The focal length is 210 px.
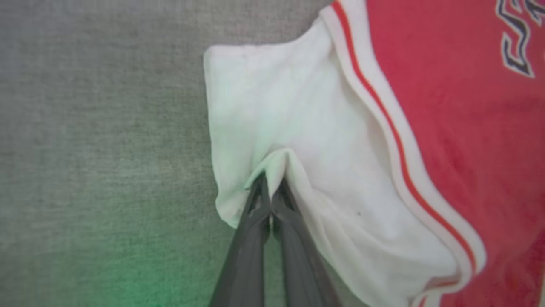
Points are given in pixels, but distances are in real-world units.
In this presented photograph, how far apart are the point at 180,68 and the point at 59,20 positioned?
0.170ft

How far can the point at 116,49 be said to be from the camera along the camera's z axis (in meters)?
0.086

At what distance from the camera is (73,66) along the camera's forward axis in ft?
0.270

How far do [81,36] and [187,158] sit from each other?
67 mm

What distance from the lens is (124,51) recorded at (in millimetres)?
87

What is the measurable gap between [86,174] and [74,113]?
2.5 cm

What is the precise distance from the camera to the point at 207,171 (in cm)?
9.9

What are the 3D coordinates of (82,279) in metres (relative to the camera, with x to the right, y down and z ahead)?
(-0.078, 0.055, 0.083)

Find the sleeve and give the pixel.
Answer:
(277, 107)

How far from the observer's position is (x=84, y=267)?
8.3 centimetres

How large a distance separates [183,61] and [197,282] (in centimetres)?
10.1

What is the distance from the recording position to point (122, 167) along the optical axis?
3.46 inches

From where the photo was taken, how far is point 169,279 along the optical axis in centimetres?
9.2

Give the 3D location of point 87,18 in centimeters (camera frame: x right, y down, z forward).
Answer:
(-7.7, -5.5, 8.4)

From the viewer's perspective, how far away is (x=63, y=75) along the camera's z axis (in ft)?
0.267
